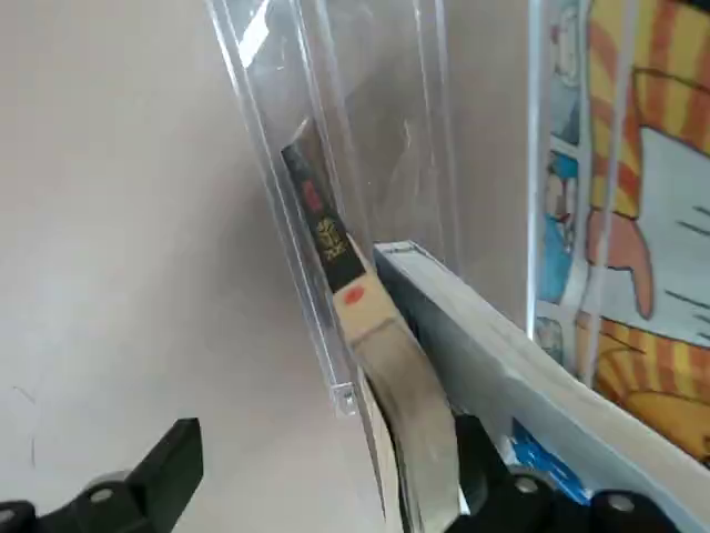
**Question:** How would you describe where the colourful cartoon cover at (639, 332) is, relative to the fingers, on all three gripper axes (cm)? Round it. Number only. Count left and up and forward as positive.
**Answer:** (-8, 5, -5)

